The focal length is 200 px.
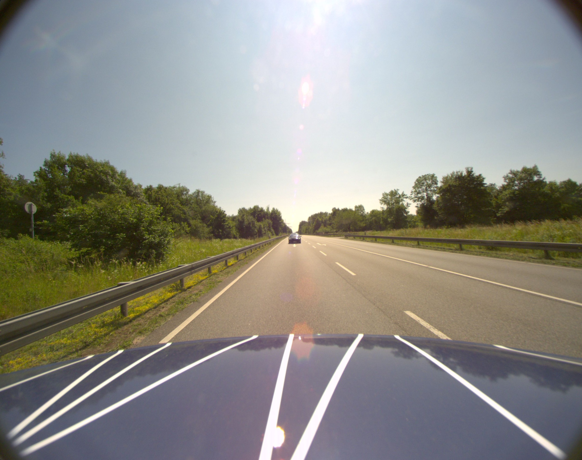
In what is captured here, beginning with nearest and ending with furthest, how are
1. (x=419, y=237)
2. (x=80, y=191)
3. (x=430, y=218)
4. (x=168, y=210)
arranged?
(x=419, y=237) → (x=80, y=191) → (x=168, y=210) → (x=430, y=218)

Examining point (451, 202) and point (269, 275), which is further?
point (451, 202)

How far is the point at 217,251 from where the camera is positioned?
600 inches

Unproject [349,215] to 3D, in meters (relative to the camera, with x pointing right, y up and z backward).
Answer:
(17.29, 5.11, -61.70)

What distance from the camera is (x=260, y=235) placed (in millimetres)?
45058

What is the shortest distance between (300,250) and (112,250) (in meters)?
12.2

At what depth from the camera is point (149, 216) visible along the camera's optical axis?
381 inches

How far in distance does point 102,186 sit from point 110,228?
22.8 metres

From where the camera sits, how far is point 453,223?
1215 inches

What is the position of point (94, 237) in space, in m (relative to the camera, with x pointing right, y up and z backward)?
(-7.74, -0.21, -8.00)

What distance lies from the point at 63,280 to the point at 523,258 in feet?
56.1

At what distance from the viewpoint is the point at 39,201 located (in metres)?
18.7

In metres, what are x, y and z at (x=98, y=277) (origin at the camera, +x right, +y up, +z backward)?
(-5.33, -1.25, -5.61)

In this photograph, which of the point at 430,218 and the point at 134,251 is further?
the point at 430,218

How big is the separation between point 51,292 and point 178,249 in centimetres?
742

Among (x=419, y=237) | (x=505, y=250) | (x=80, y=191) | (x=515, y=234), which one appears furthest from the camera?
(x=80, y=191)

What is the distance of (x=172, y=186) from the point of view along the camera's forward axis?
2175 inches

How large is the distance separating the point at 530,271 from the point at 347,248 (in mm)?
11617

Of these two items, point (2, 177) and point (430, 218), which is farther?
point (430, 218)

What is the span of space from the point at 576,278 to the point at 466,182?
31.7 metres

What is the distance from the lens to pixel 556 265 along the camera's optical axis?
7.45 m

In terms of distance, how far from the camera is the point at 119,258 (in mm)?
7992

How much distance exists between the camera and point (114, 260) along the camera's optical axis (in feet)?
26.1
